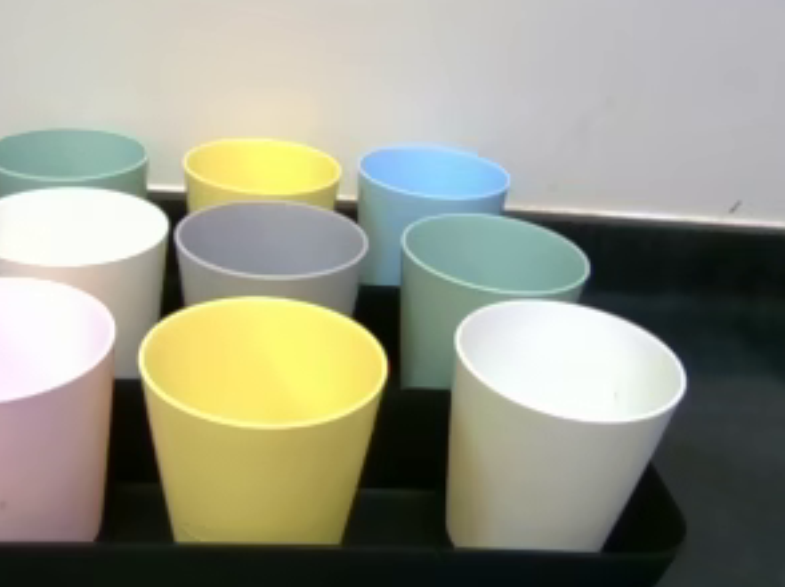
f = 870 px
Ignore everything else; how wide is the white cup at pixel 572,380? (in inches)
About 2.4 inches across.
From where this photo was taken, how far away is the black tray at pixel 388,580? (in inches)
About 10.5 inches.
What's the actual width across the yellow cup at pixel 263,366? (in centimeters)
Probably around 6.4 centimeters.
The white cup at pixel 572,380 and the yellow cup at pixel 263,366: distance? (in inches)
About 4.2 inches, straight-line.
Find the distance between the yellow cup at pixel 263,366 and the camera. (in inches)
11.6 inches from the camera.
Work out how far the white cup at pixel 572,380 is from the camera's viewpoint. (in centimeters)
Roughly 29.6 centimeters from the viewpoint.
